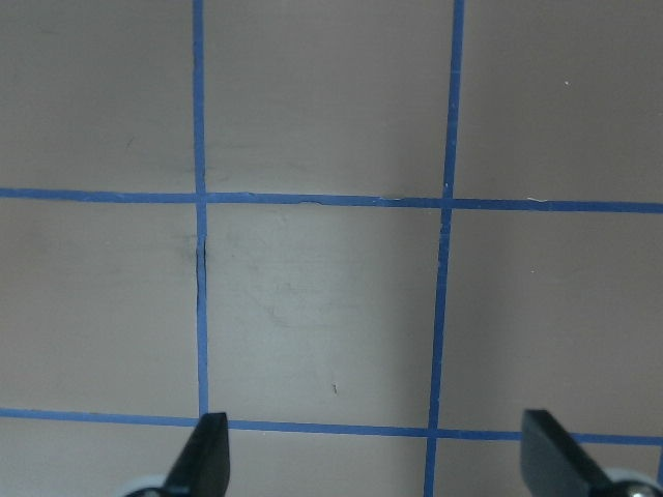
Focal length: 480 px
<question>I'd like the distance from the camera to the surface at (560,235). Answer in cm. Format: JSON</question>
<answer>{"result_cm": 46.2}</answer>
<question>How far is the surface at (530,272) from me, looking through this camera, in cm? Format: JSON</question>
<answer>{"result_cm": 46.8}</answer>
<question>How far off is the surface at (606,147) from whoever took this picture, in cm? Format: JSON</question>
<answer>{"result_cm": 44.8}</answer>
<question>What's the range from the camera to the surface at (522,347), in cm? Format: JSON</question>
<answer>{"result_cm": 48.0}</answer>
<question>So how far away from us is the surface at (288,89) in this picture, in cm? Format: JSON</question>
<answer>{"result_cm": 45.2}</answer>
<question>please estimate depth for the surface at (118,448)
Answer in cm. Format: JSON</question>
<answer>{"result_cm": 51.6}</answer>
